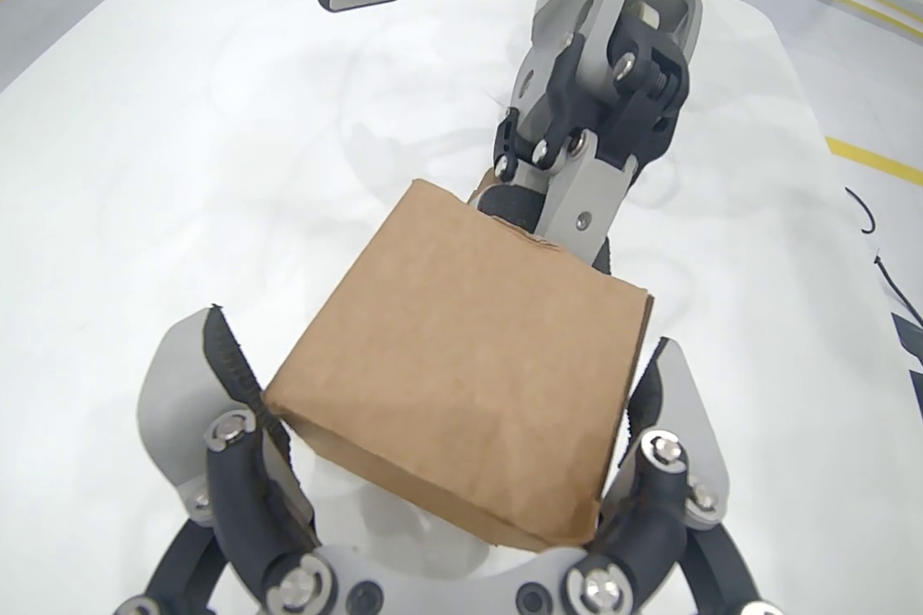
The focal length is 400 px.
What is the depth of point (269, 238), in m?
0.20
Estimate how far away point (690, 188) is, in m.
0.27
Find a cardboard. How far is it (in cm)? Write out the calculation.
Position in the image: (464, 370)
Endpoints: (330, 297), (614, 440)
Size in pixels = √((614 − 330)² + (440 − 297)²) = 318 px
Real size ≈ 8.2 cm
Distance = focal length × real size ÷ size in pixels = 400 × 8.2 ÷ 318 = 10.3 cm
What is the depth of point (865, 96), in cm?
157.7
